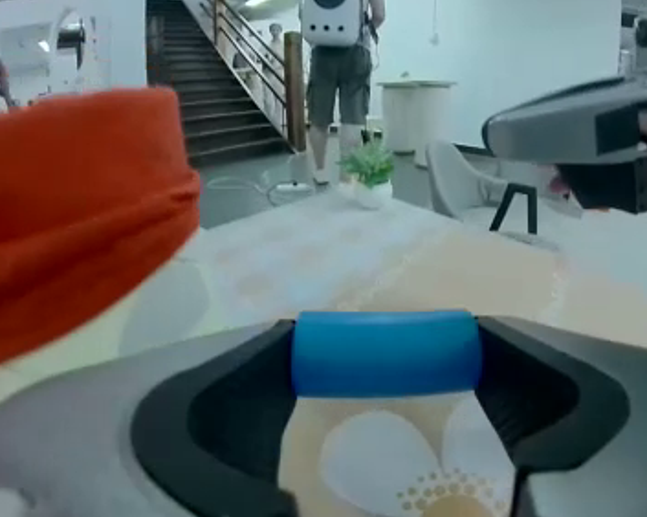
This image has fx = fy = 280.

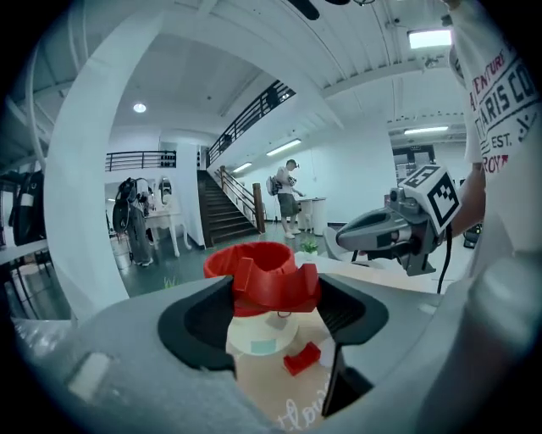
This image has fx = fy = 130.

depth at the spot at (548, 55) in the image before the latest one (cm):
154.4
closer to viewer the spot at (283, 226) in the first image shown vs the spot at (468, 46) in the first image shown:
spot at (283, 226) in the first image shown
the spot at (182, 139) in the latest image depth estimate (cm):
514.3
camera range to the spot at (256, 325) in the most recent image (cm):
16.5
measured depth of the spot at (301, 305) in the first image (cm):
26.9
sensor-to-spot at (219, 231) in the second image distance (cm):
285.9
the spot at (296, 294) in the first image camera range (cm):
28.2
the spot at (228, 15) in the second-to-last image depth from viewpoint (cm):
305.8
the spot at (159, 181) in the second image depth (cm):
217.2
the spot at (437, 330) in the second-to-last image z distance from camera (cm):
8.3
